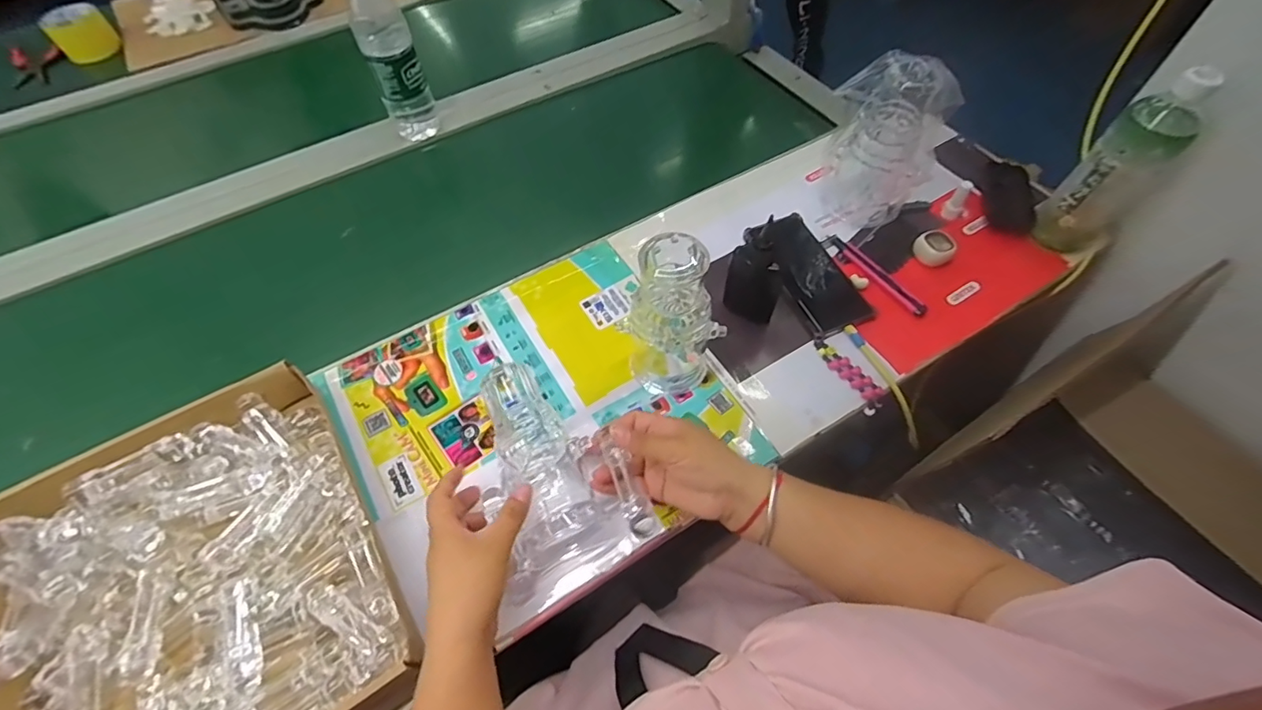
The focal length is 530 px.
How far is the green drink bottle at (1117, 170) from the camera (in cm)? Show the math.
Edges: (1213, 67), (1046, 246)
Actual size ≈ 25.9 cm
Size in the image = √((1213 − 1046)² + (246 − 67)²) = 245 px
Depth = focal length × actual size / size in the image = 530 × 25.9 / 245 = 56.0 cm
